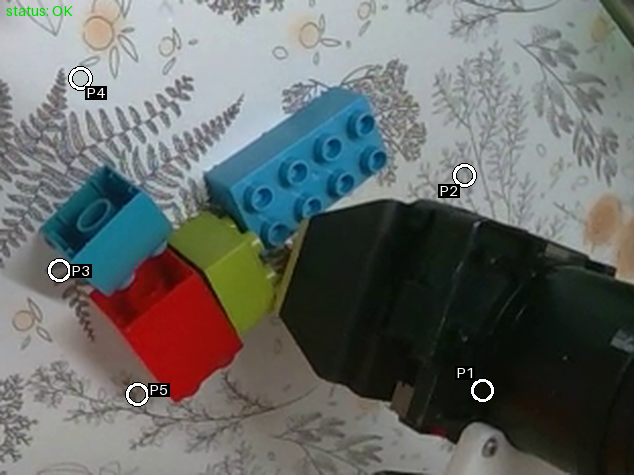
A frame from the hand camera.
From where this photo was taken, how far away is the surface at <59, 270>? 26.4 centimeters
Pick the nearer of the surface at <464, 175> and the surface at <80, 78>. The surface at <80, 78>
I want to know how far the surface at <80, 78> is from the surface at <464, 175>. 18.5 centimeters
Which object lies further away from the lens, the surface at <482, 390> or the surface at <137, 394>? The surface at <137, 394>
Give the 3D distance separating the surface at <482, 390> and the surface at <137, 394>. 13.4 centimeters
